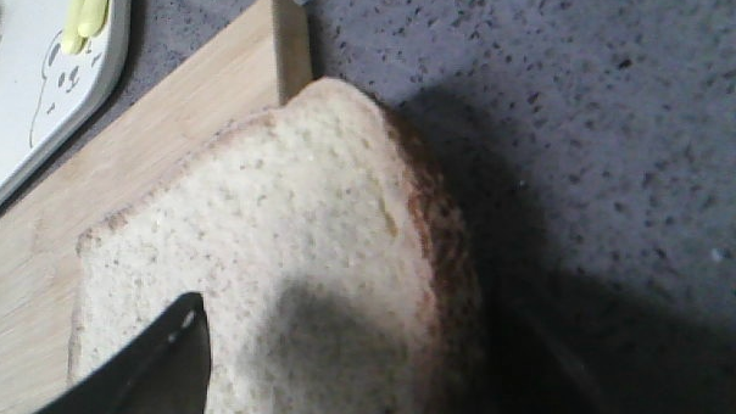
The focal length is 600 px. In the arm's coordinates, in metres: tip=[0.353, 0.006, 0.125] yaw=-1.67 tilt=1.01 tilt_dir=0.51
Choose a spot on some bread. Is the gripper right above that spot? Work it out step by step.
Bread: pixel (312, 223)
Where the gripper would land: (357, 330)
Offset right in the picture ≈ -0.010 m
Offset up in the picture ≈ 0.024 m
Picture right, in the arm's axes = (cos(yaw), sin(yaw)) = (cos(-1.67), sin(-1.67)) = (-0.099, -0.995)
Picture up, in the arm's axes = (-sin(yaw), cos(yaw)) = (0.995, -0.099)
Move = offset right × picture right + offset up × picture up = -0.010 × (-0.099, -0.995) + 0.024 × (0.995, -0.099) = (0.025, 0.008) m
Target = tip + move = (0.353, 0.006) + (0.025, 0.008) = (0.378, 0.014) m
Distance to move = √(0.025² + 0.008²) = 0.026 m
Lined up (within 0.02 m)? 0.026 ≥ 0.02, so no
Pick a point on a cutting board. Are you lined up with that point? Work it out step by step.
Cutting board: pixel (20, 272)
Where the gripper would land: (357, 330)
Offset right in the picture ≈ -0.226 m
Offset up in the picture ≈ 0.054 m
Picture right, in the arm's axes = (cos(yaw), sin(yaw)) = (cos(-1.67), sin(-1.67)) = (-0.099, -0.995)
Picture up, in the arm's axes = (-sin(yaw), cos(yaw)) = (0.995, -0.099)
Move = offset right × picture right + offset up × picture up = -0.226 × (-0.099, -0.995) + 0.054 × (0.995, -0.099) = (0.076, 0.220) m
Target = tip + move = (0.353, 0.006) + (0.076, 0.220) = (0.429, 0.226) m
Distance to move = √(0.076² + 0.220²) = 0.233 m
Lined up (within 0.02 m)? 0.233 ≥ 0.02, so no
